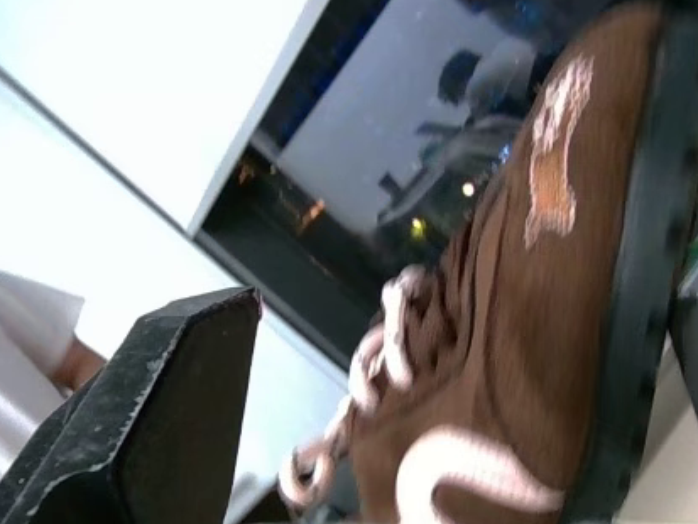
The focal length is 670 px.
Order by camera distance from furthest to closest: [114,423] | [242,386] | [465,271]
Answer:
[465,271], [242,386], [114,423]

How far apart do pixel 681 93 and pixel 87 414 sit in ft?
0.314

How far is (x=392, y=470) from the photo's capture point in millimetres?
143

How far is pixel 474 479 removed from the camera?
0.120 m

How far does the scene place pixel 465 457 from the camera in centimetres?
12.2

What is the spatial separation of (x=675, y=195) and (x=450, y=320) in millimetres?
53

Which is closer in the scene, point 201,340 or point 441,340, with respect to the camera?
point 201,340

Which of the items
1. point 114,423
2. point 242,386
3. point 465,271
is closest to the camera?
point 114,423

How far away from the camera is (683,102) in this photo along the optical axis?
102mm

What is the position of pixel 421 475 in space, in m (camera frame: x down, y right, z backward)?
(0.043, 0.015, -0.132)

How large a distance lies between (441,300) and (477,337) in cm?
2.5

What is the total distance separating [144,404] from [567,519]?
0.078 metres

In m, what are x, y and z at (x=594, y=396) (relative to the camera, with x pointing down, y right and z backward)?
(0.022, 0.040, -0.106)

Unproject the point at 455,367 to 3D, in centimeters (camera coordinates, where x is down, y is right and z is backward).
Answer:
(2.1, 2.1, -13.0)

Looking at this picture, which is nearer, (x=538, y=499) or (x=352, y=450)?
(x=538, y=499)

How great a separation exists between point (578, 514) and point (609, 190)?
2.17 inches

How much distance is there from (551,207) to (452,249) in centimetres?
4.6

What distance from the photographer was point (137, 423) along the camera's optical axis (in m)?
0.064

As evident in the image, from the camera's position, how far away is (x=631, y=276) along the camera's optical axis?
4.06 inches

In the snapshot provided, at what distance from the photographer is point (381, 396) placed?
0.524 ft

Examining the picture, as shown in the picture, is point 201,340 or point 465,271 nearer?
point 201,340

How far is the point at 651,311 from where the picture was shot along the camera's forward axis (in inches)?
4.05

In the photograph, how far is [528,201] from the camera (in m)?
0.117
